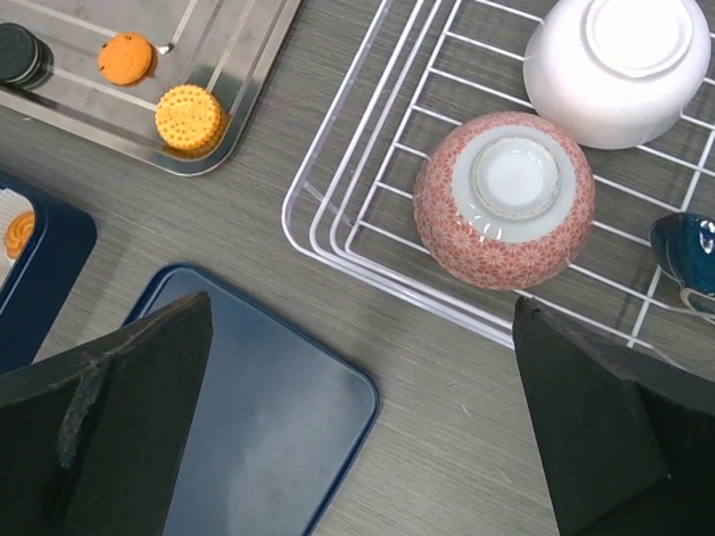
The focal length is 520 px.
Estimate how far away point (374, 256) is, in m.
0.364
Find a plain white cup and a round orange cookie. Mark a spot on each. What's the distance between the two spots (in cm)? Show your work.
Plain white cup: pixel (616, 61), depth ≈ 29.4 cm
Round orange cookie: pixel (124, 60), depth ≈ 39.7 cm
Offset across the image ≈ 33.2 cm
Depth offset = 39.7 - 29.4 = 10.3 cm
Straight-line distance = sqrt(offset across the image^2 + depth offset^2) = sqrt(33.2^2 + 10.3^2) = 34.8 cm
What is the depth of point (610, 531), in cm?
8.9
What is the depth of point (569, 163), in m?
0.296
